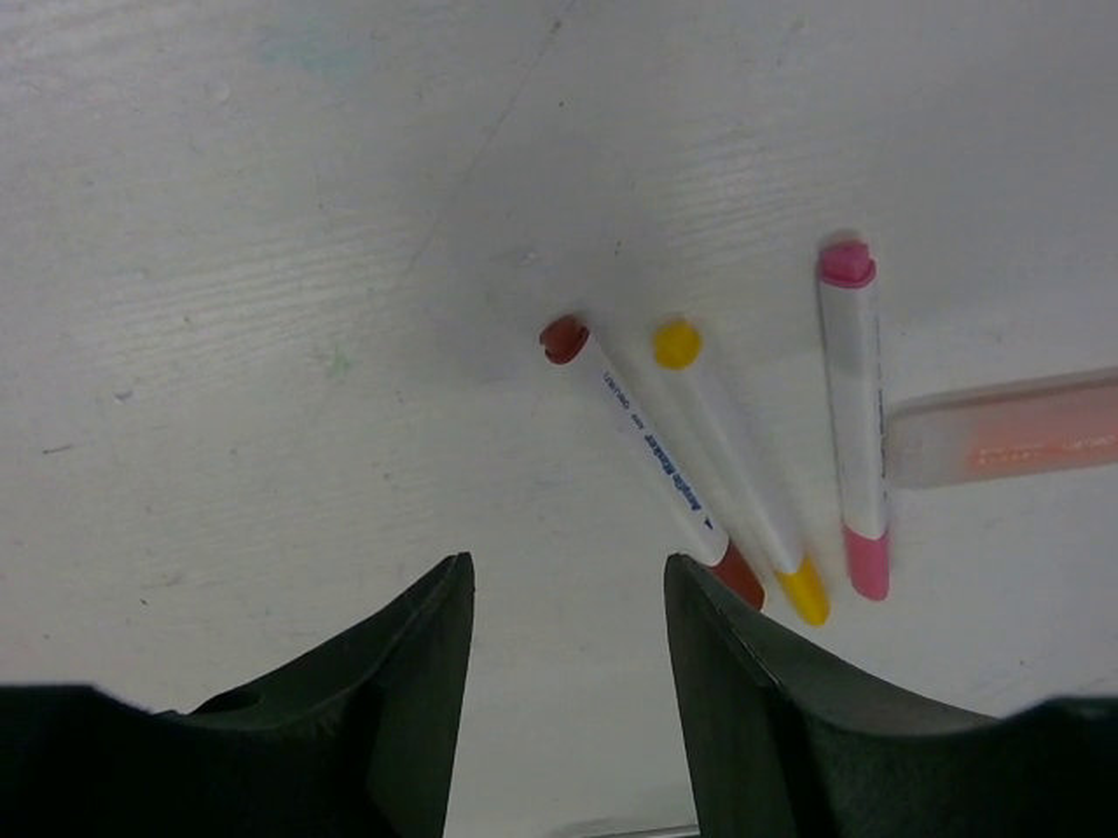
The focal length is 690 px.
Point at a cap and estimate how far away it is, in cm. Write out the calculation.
Location: (676, 341)
Edges: (654, 344), (703, 344)
Size in the image = 703 - 654 = 49 px
Physical size ≈ 1.2 cm
Depth = focal length · physical size / size in the image = 690 · 1.2 / 49 = 16.9 cm
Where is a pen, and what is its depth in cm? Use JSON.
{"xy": [848, 288], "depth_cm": 16.1}
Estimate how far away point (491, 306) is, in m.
0.175
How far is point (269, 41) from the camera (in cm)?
14.0
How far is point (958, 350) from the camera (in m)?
0.181
